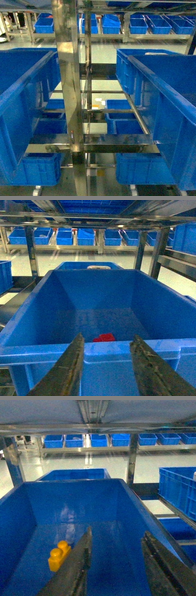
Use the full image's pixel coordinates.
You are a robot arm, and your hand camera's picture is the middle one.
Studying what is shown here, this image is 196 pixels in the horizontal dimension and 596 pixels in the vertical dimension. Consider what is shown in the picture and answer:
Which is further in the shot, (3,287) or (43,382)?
(3,287)

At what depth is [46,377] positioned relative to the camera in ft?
0.209

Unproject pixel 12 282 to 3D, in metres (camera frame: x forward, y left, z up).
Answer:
(1.033, 0.552, 0.102)

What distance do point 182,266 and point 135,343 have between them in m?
0.821

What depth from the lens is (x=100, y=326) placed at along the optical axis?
0.575m

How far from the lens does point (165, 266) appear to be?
3.243 feet

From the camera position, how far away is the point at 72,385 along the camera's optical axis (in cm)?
6.9

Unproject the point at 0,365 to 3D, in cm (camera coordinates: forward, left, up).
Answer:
(18.2, 11.3, -7.8)

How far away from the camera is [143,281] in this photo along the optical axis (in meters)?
0.590

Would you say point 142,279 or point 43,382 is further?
point 142,279

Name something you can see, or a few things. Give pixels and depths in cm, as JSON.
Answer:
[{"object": "red block", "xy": [104, 337], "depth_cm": 44.8}]

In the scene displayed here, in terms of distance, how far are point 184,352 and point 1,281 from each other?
37.96 inches

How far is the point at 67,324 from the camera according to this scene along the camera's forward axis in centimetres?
57.9

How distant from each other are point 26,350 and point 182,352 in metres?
0.193

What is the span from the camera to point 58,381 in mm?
62

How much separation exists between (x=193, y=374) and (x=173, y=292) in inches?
8.59

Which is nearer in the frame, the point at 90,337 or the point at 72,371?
the point at 72,371

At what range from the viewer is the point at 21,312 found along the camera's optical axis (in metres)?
0.283
